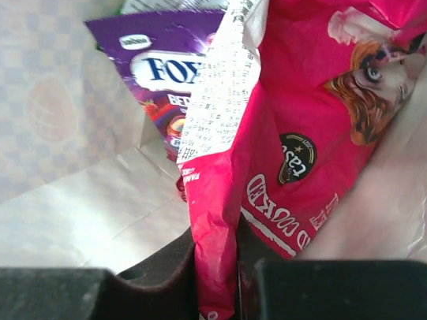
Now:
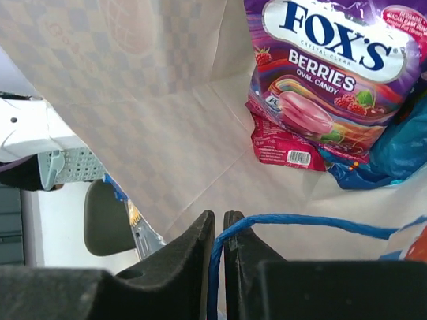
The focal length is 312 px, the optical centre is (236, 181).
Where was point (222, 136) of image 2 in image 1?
[147, 191]
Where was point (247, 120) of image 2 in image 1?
[175, 171]
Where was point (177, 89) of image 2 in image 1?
[100, 159]
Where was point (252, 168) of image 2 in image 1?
[179, 212]
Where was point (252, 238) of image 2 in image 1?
on the gripper
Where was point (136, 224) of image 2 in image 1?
hidden
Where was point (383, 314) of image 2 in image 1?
on the gripper
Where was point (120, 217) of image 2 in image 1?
hidden
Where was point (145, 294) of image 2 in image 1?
on the gripper
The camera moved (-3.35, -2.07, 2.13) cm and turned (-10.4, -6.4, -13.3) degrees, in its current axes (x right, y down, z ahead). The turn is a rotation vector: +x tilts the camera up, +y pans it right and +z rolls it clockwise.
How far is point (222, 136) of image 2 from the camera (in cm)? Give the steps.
Same point in image 1: (147, 191)
Lens distortion: small
Without the rotation = (147, 191) rotated by (10.4, 6.4, 13.3) degrees = (189, 118)
Parallax in x = 189 - 222 = -33 px
Pixels from centre = 189 - 236 = -47 px
Depth = (focal length * move right - pixels from centre * move ahead) / parallax = (312 * (-3.35) - (-47) * 2.13) / (-33) = (-1045.2 - (-100.11)) / (-33) = -945.09 / (-33) = 28.6 cm
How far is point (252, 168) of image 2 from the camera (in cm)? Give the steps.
Same point in image 1: (179, 212)
Lens distortion: small
Without the rotation = (179, 212) rotated by (10.4, 6.4, 13.3) degrees = (215, 146)
Parallax in x = 215 - 252 = -37 px
Pixels from centre = 215 - 236 = -21 px
Depth = (focal length * move right - pixels from centre * move ahead) / parallax = (312 * (-3.35) - (-21) * 2.13) / (-37) = (-1045.2 - (-44.73)) / (-37) = -1000.47 / (-37) = 27.0 cm
